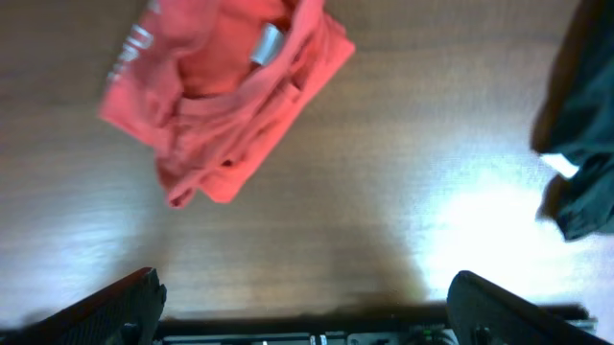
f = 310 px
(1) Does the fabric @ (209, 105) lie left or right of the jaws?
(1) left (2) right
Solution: 1
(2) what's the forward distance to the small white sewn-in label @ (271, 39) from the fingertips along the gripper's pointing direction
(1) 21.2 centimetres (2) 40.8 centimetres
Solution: 1
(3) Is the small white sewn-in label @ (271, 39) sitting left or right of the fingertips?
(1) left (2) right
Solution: 1
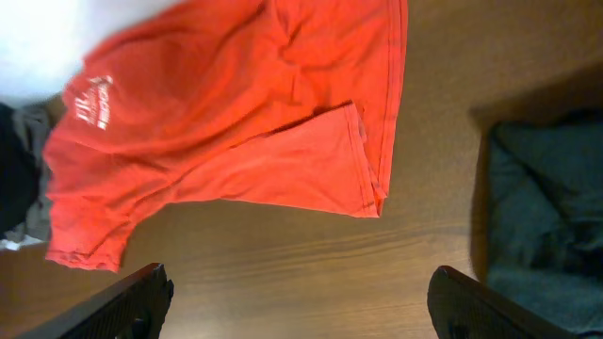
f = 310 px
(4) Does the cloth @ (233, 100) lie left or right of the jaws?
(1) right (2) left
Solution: 2
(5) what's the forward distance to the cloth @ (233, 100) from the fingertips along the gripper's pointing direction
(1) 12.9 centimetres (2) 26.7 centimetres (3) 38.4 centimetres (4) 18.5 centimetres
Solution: 3
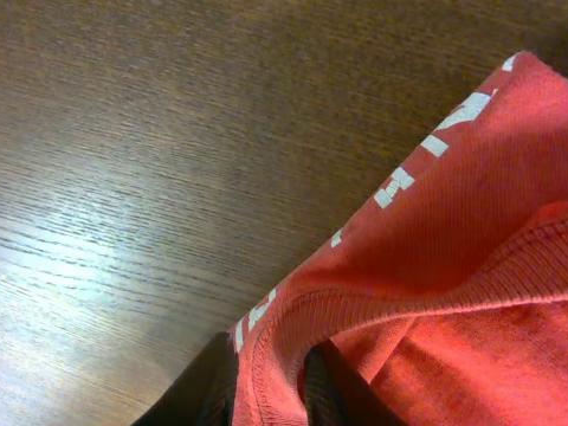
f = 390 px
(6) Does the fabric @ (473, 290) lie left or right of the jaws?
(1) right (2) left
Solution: 1
